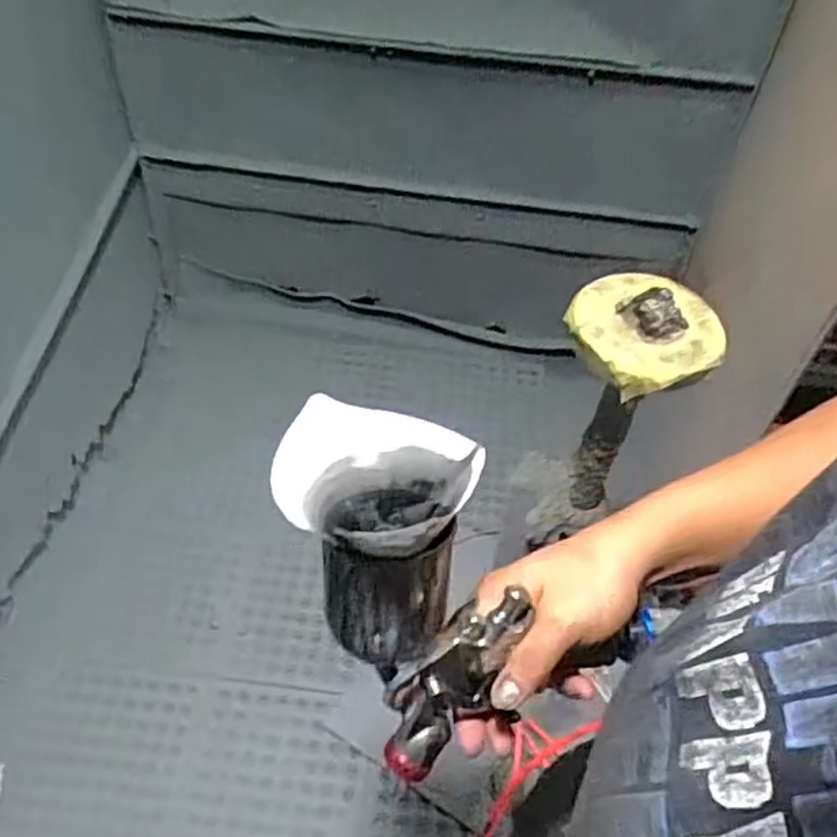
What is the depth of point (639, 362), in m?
0.770
